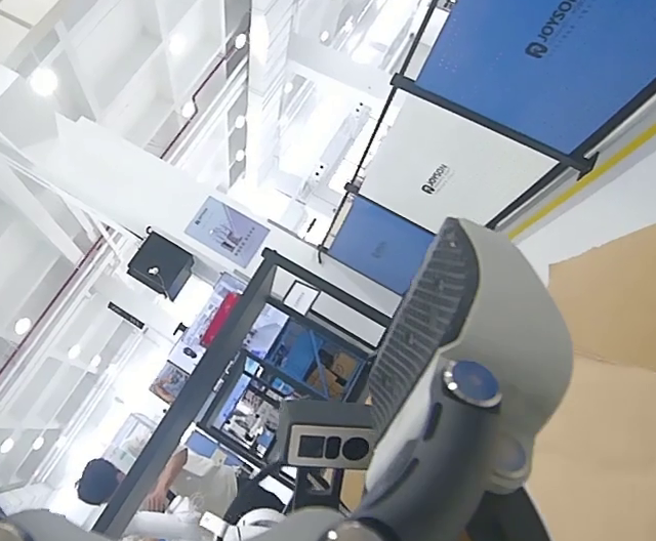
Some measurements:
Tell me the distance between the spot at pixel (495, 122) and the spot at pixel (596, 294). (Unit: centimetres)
It's about 276.3 cm.
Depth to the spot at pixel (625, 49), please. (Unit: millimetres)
Depth: 2317 mm.
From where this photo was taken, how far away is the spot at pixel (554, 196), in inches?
Approximately 125.4 in.
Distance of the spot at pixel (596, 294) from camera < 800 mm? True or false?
True.
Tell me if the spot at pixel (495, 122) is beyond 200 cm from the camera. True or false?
True.
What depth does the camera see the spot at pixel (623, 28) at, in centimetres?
That's 223.6 cm.
